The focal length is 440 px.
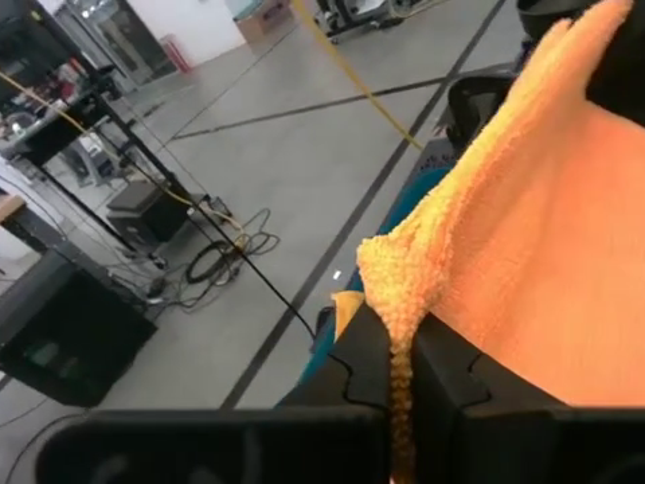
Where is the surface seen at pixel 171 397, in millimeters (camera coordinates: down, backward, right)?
(583, -1660, -564)

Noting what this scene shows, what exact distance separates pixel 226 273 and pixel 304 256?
0.43m

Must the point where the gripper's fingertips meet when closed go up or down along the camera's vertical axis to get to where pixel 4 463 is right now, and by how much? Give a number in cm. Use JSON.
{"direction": "down", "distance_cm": 92.8}

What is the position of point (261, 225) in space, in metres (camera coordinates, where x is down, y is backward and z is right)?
(-0.083, -2.189, -0.299)

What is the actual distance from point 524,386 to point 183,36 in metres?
5.07

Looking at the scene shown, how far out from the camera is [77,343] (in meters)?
1.89

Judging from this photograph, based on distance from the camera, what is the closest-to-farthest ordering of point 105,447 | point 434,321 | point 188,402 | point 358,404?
1. point 105,447
2. point 358,404
3. point 434,321
4. point 188,402

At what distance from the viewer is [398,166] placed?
192.7 centimetres

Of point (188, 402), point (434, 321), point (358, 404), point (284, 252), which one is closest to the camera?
point (358, 404)

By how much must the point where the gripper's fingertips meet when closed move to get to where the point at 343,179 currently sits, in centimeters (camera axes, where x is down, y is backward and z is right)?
(-31.8, -197.8, 8.6)

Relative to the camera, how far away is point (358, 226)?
69.90 inches

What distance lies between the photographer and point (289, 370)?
1.44 m

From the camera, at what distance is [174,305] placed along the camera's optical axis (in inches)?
82.46

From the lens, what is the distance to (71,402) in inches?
75.86

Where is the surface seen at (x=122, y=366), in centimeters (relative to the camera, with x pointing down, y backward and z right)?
(56.1, -201.0, -89.6)

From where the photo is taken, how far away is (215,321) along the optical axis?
1.84 metres

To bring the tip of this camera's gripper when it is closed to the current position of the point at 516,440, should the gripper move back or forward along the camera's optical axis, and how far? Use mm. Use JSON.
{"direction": "back", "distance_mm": 66}

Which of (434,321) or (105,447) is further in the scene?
(434,321)

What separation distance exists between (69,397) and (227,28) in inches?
152.05

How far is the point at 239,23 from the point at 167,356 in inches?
151.06

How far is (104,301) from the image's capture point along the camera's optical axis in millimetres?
1928

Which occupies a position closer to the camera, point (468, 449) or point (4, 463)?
point (468, 449)

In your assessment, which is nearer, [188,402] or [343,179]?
[188,402]

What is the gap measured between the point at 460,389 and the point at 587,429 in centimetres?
2.9

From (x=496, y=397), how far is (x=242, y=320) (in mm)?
1743

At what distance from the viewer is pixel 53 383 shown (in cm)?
186.6

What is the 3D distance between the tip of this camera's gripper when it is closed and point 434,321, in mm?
21
